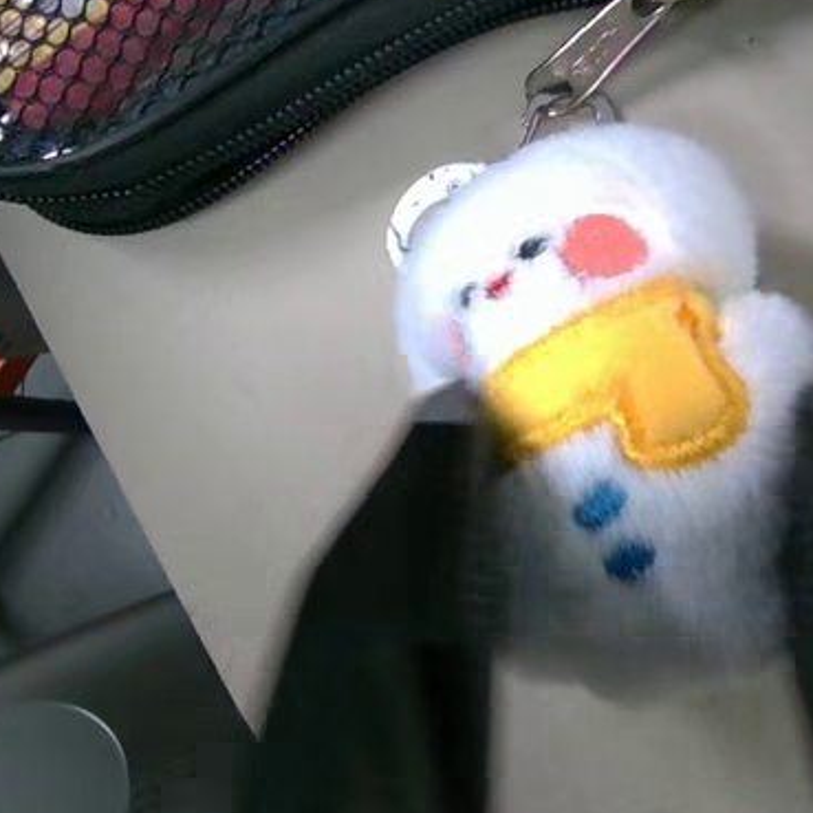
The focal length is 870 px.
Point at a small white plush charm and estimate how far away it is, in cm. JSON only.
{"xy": [604, 388], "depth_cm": 8.1}
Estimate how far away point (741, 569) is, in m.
0.078
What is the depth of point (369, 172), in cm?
14.2
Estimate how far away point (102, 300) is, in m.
0.147
